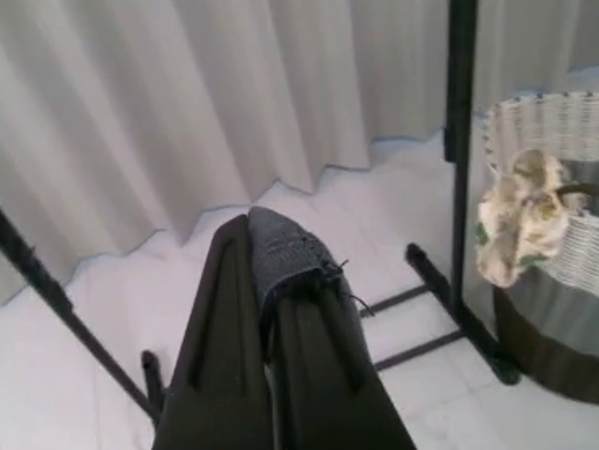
[request] how far away is the spot at 205,4 from the camera in this shot
[metres]
[reply] ~1.24 m
[request] what depth is the spot at 80,2 at
[metres]
[reply] ~1.12 m
[request] Need to know the nearer one: the spot at 538,21 or the spot at 392,280.
[reply] the spot at 392,280
[request] Depth to the spot at 52,176, please. [metres]
[reply] ~1.37 m
[request] Check if the spot at 439,78 is closer to camera than the spot at 432,393.
[reply] no
[request] Distance, the spot at 80,2 to the spot at 52,176, in metres?
[reply] ~0.48 m
